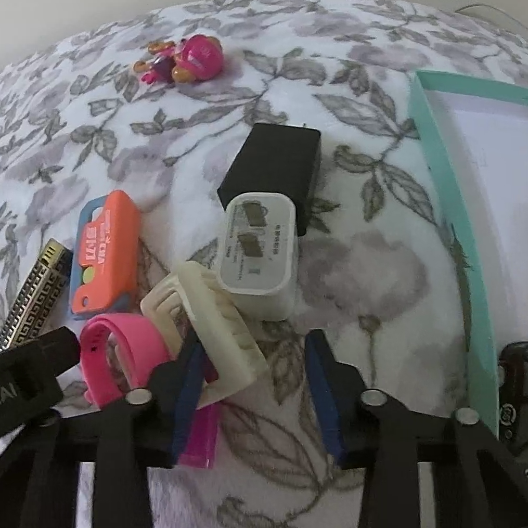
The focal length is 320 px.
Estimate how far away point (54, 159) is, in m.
0.232
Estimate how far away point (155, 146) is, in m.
0.211
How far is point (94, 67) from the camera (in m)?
0.299
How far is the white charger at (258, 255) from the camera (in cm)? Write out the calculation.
Physical span ≈ 3.0 cm
Endpoints: (217, 253), (297, 258)
Span in the image = sqrt((297 - 217)^2 + (258 - 253)^2) = 80 px
Distance from the camera = focal length * physical span / span in the image = 320 * 3.0 / 80 = 12.0 cm
